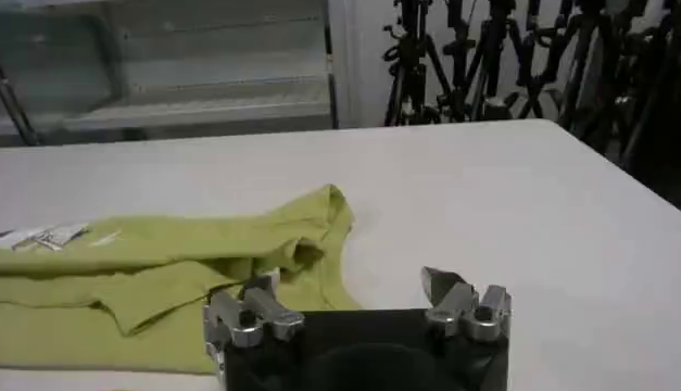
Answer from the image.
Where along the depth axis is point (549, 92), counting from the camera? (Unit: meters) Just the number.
1.277
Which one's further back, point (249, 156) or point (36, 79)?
point (36, 79)
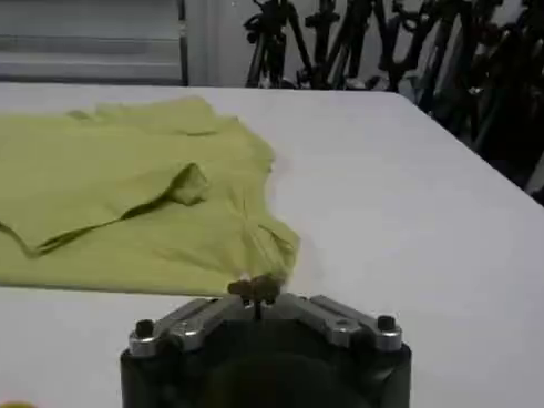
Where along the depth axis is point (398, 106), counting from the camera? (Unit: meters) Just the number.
0.582
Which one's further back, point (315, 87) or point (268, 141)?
point (315, 87)
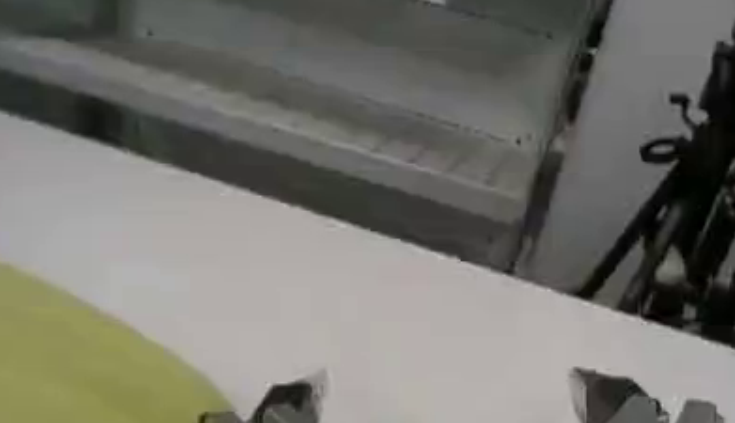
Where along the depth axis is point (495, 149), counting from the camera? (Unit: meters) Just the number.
1.112
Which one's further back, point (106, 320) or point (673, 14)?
point (673, 14)
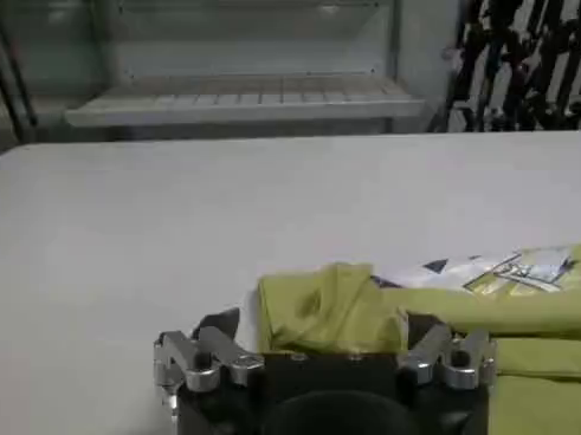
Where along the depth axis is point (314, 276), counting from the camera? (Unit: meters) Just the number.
0.268
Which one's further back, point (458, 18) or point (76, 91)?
point (76, 91)
